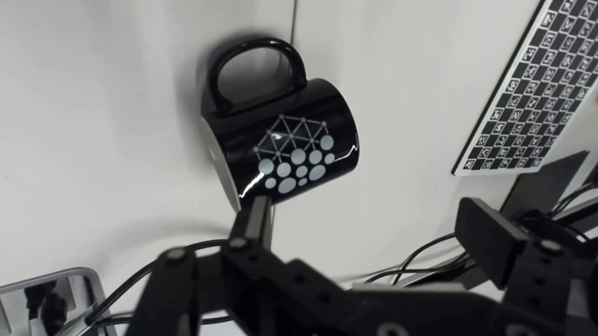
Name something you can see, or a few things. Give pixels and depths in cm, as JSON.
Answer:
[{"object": "mug", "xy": [290, 144], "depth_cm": 23.3}]

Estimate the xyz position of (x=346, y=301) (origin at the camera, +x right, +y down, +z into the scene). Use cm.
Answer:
(1.2, 3.3, 8.4)

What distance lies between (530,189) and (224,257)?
80.3 cm

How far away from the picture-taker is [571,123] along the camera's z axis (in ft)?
2.00

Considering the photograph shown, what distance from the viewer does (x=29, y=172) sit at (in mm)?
241

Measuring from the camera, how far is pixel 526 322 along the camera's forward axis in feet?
0.25

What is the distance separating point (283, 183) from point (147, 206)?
140 mm

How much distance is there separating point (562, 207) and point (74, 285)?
1061mm

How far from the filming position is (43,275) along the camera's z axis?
0.29 metres

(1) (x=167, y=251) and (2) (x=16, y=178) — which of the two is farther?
(2) (x=16, y=178)

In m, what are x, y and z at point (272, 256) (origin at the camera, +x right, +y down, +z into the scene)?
(-0.008, 0.028, 0.109)

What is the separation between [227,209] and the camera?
348 millimetres

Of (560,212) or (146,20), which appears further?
(560,212)

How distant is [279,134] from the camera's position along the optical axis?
0.757 ft

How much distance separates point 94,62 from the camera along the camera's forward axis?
223mm

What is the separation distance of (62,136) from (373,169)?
0.32 m

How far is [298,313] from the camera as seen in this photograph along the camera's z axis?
0.283 feet

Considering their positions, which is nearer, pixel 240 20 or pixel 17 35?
pixel 17 35
